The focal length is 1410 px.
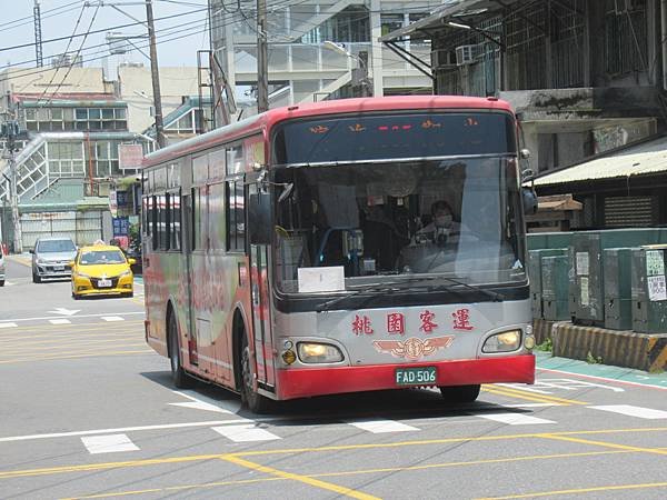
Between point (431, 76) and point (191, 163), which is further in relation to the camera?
point (431, 76)

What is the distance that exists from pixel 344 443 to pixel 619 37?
18343 mm

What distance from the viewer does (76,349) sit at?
25.3m

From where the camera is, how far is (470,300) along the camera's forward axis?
12930 mm

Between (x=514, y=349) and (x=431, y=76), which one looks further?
(x=431, y=76)

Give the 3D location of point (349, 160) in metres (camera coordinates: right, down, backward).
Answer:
(0.15, -0.82, -12.88)

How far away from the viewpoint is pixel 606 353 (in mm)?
18422

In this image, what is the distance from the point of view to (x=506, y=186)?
13.2 metres

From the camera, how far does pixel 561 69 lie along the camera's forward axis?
1209 inches

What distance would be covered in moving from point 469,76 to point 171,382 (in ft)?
63.4

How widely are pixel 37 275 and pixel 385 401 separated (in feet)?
134

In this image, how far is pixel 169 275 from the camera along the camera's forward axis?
18438 mm

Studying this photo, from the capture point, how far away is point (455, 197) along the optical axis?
511 inches

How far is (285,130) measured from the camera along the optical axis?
510 inches

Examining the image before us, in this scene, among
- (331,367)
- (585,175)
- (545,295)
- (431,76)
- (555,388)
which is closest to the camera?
(331,367)

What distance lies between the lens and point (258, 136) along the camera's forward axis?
13.4m

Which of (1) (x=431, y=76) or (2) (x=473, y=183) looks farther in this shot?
(1) (x=431, y=76)

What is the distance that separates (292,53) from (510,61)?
91.8 feet

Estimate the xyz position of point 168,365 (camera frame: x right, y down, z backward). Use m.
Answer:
(-2.55, 1.77, -21.78)

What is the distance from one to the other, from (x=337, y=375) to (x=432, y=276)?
49.5 inches

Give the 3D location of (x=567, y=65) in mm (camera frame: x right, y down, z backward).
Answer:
(5042, -3988, -30438)

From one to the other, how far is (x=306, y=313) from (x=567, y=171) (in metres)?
16.0

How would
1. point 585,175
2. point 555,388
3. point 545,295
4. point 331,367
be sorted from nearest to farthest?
point 331,367
point 555,388
point 545,295
point 585,175
